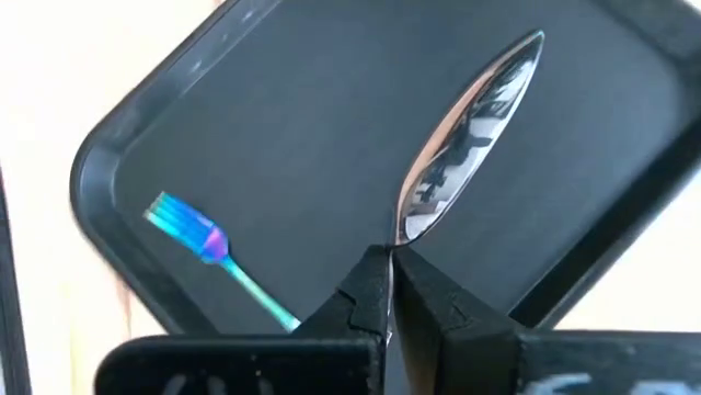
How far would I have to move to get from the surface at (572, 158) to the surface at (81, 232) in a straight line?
The 3D distance between the surface at (572, 158) and the surface at (81, 232) comes to 41.5 cm.

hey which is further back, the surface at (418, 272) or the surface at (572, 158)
Of the surface at (418, 272) and the surface at (572, 158), the more distant from the viewpoint is the surface at (572, 158).

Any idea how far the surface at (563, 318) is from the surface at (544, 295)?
Measured point to point, the surface at (563, 318) and the surface at (544, 295) are 2.4 cm apart.

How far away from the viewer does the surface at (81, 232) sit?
The distance between the lens and the surface at (81, 232) is 30.4 cm.

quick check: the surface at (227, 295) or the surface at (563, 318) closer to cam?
Measured from the camera, the closer of the surface at (227, 295) and the surface at (563, 318) is the surface at (563, 318).

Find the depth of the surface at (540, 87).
The surface at (540, 87) sits 29.1 cm from the camera.

